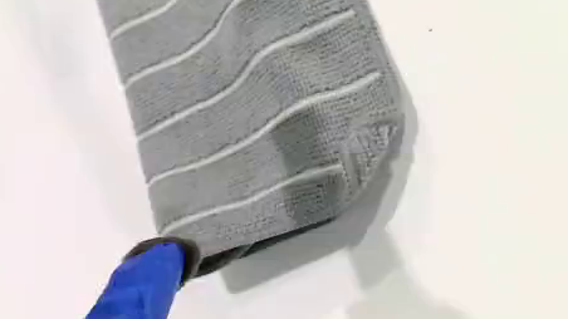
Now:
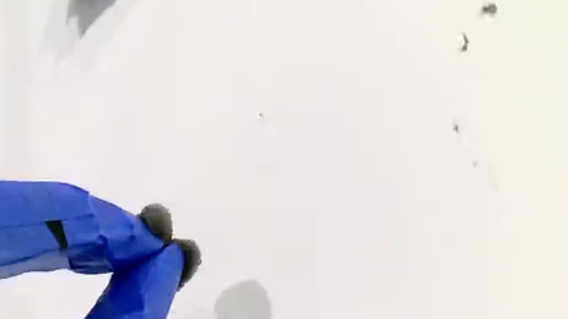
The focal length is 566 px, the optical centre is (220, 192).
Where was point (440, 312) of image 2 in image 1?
out of view
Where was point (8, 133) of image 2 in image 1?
[92, 112]
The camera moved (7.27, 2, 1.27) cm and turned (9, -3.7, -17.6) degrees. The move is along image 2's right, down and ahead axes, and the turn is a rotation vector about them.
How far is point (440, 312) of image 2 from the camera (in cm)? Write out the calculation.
In image 1: out of view, so can't triangulate
Estimated depth: about 11.6 cm
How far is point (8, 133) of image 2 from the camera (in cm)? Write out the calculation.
In image 1: (92, 112)
Lens distortion: small
With the camera's turn undone = (92, 112) rotated by (-9, 3.7, 17.6) degrees = (147, 172)
Parallax in x = 147 - 8 = 139 px
Pixels from centre = 147 - 220 = -73 px
Depth = (focal length * move right - pixels from centre * move ahead) / parallax = (566 * 7.27 - (-73) * 1.27) / 139 = (4114.82 - (-92.71)) / 139 = 4207.53 / 139 = 30.3 cm
